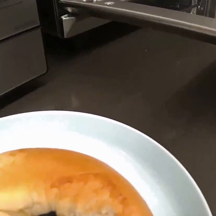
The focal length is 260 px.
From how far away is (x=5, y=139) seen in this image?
0.550ft

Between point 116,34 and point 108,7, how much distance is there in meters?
0.134

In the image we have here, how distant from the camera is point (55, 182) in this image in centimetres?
11.4

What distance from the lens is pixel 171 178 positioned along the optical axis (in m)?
0.138

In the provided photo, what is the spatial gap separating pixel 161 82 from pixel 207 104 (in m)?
0.049

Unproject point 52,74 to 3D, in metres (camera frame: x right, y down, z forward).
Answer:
(-0.055, -0.034, 0.259)

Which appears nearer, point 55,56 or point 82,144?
point 82,144

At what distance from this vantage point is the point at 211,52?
30.9 centimetres

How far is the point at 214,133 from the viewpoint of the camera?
0.639 ft

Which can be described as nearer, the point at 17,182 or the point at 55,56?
the point at 17,182

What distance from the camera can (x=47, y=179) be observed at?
11.4 cm

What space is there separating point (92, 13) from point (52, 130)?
113 millimetres

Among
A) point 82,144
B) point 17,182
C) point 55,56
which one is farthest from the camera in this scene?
point 55,56

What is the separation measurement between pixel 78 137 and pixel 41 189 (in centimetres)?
6.2

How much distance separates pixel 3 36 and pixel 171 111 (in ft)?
0.473

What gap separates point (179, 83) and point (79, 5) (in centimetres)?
11.5

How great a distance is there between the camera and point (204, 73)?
10.55 inches

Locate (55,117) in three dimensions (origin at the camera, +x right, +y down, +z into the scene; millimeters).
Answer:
(-35, 5, 173)

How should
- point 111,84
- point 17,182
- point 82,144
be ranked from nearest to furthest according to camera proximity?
point 17,182, point 82,144, point 111,84

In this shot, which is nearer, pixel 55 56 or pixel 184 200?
pixel 184 200

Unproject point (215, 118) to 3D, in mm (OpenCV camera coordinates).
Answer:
(90, 7, 209)

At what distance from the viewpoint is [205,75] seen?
26.5 cm

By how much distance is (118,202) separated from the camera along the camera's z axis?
10.3 cm
